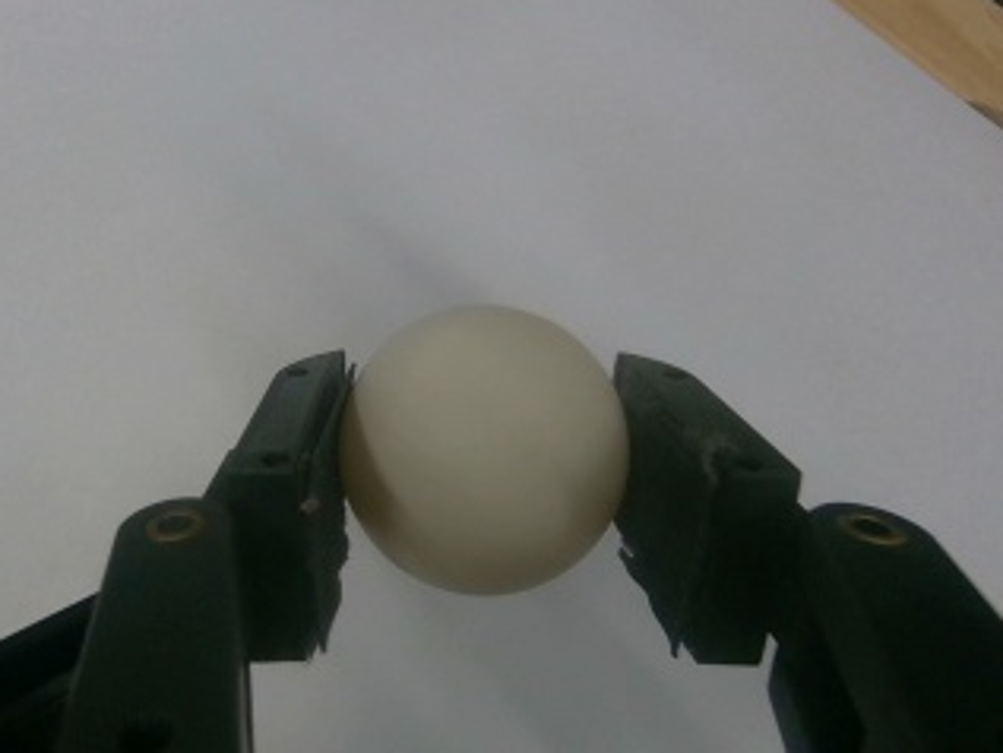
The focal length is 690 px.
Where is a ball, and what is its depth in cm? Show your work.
Position in the image: (485, 447)
Edges: (485, 305), (485, 593)
Apparent size = 593 - 305 = 288 px
True size ≈ 3.8 cm
Depth = focal length * true size / apparent size = 690 * 3.8 / 288 = 9.1 cm
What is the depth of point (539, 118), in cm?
27.3
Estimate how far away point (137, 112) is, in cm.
25.6
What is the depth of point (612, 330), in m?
0.244
